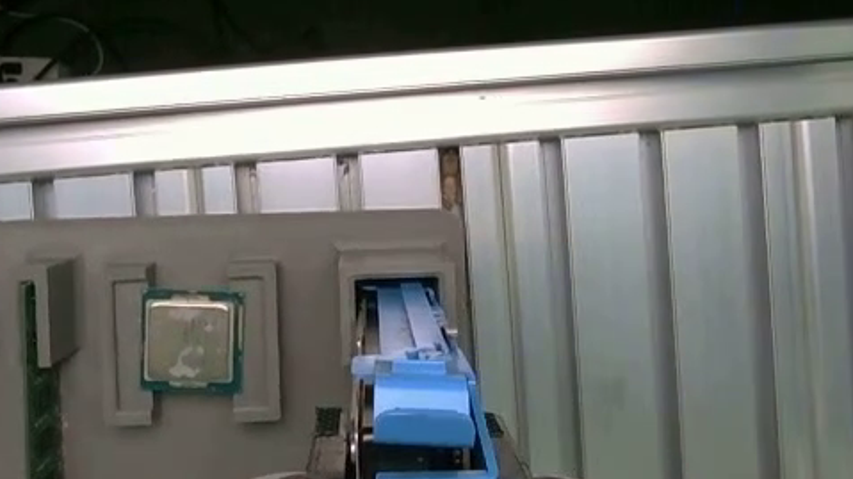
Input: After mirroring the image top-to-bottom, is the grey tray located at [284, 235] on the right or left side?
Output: Left.
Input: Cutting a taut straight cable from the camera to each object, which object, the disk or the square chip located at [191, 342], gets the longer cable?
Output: The square chip.
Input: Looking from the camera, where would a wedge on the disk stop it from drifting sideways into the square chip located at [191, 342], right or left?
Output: Left.
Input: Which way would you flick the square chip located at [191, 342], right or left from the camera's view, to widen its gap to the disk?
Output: Left.
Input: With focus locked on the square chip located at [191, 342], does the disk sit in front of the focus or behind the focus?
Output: In front of the focus.
